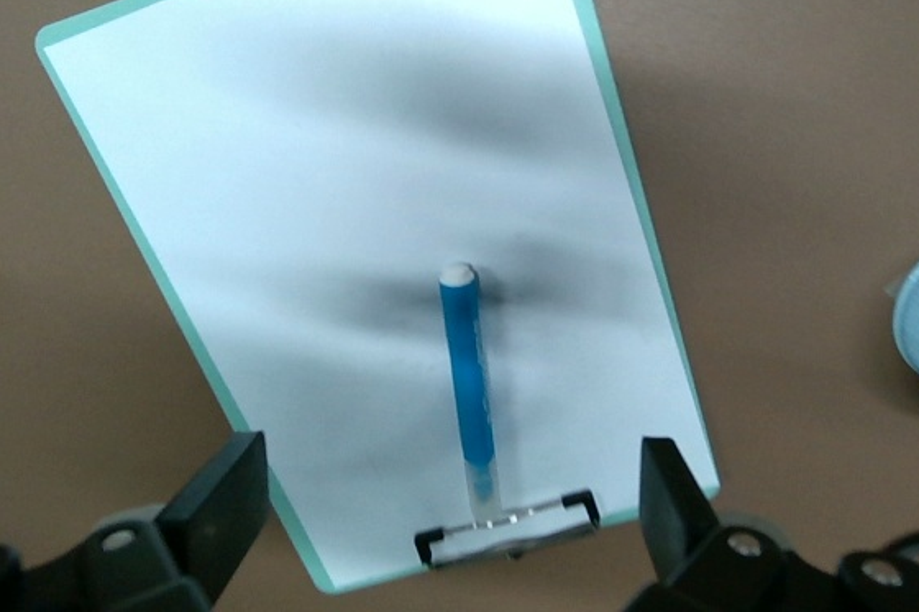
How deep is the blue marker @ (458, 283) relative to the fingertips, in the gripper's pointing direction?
11.5 cm.
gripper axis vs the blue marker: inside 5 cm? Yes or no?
Yes.
